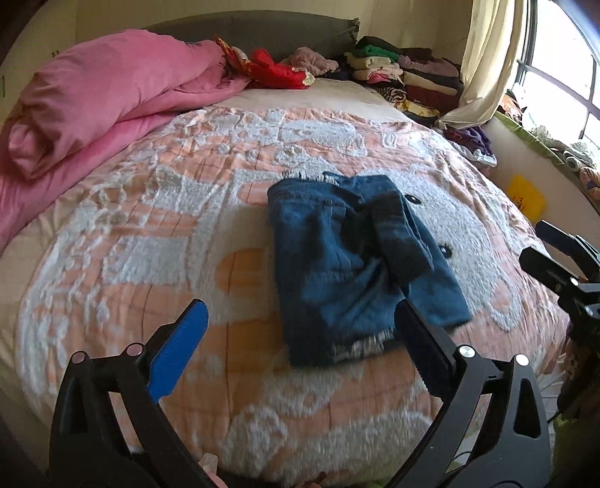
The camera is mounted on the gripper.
> What's the camera depth reading for the spot at pixel (184,422), in centimeters? A rough figure will do. Number only.
12
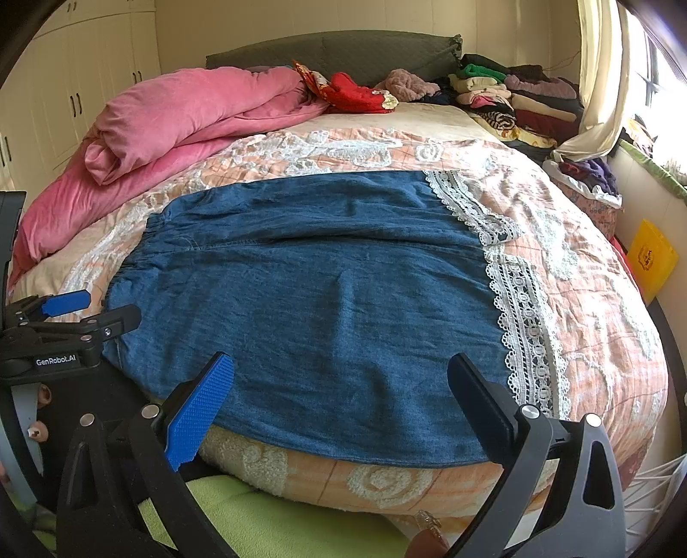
> What's the camera depth reading for the spot at pixel (200,238), in centimeters? A rough figure will do. Number only.
29
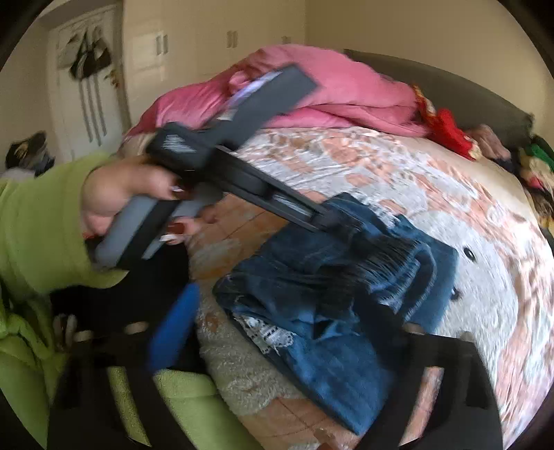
> What's the camera depth reading for the spot at pixel (146,135), in centimeters? A rough figure will do. Number only.
63
